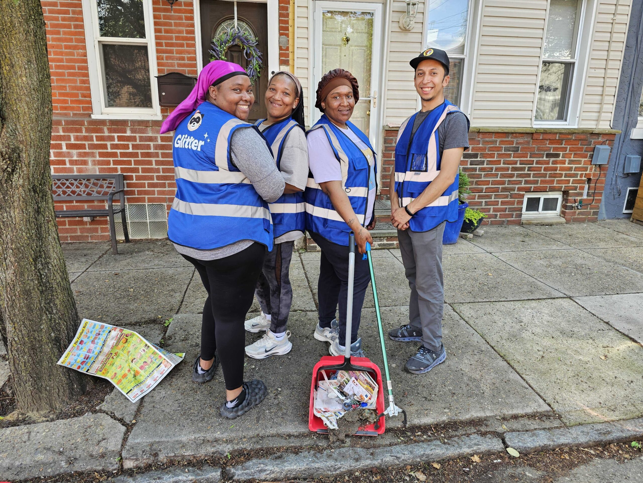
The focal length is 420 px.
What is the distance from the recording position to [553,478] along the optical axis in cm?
213

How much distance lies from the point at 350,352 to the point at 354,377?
0.15 meters

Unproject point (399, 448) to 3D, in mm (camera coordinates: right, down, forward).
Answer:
(423, 1117, 2248)

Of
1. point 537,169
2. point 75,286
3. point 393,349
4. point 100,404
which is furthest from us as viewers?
point 537,169

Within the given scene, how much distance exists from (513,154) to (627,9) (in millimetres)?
2531

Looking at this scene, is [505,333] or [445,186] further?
[505,333]

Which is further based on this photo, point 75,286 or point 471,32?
point 471,32

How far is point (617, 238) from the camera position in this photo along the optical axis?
5.85 meters

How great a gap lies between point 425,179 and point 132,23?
457 centimetres

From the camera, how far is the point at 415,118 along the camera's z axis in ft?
9.09

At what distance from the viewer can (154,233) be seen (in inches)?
225

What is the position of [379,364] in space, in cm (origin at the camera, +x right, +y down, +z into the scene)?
(41, 87, 295)

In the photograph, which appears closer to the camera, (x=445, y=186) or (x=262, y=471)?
(x=262, y=471)

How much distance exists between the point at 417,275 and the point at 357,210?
66 cm

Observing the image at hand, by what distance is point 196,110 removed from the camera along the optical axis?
2023 millimetres

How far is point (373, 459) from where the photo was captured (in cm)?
218

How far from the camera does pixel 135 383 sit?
2604mm

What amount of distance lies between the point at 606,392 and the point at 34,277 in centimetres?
350

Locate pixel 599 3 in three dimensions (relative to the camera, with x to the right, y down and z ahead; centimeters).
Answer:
(394, -337, 590)

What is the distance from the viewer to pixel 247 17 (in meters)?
5.39

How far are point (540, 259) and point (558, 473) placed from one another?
11.0ft

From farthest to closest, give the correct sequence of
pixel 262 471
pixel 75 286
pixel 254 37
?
1. pixel 254 37
2. pixel 75 286
3. pixel 262 471

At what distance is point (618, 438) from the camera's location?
235 cm
